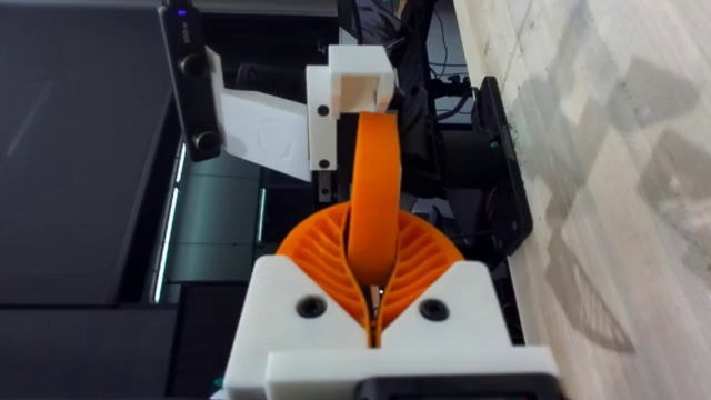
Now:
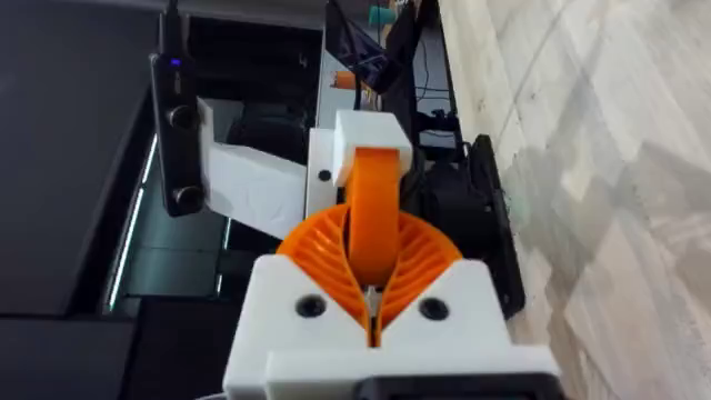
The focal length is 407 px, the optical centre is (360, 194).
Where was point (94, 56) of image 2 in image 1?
[121, 60]
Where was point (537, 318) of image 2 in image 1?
[542, 237]
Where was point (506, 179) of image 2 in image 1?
[511, 113]
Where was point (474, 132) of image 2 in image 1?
[481, 76]
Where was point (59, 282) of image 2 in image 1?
[106, 276]
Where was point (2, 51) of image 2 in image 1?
[38, 64]
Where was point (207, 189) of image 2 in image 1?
[223, 135]
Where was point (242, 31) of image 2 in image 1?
[259, 24]
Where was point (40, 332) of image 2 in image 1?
[94, 322]
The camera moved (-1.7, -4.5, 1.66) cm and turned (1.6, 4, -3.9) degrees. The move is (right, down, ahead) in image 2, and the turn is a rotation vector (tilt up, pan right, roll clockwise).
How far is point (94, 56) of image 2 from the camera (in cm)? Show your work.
Same point in image 1: (121, 60)
Lens distortion: small
With the camera's turn undone = (121, 60) rotated by (-1.6, -4, 3.9) degrees = (94, 49)
Disparity in y = 49 - 56 = -7 px, too small to triangulate
Estimated depth ~ 290.8 cm
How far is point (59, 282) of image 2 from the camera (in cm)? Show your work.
Same point in image 1: (106, 276)
Lens distortion: small
With the camera's turn undone = (106, 276) rotated by (-1.6, -4, 3.9) degrees = (57, 273)
Disparity in y = 273 - 282 = -9 px, too small to triangulate
Estimated depth ~ 208.0 cm
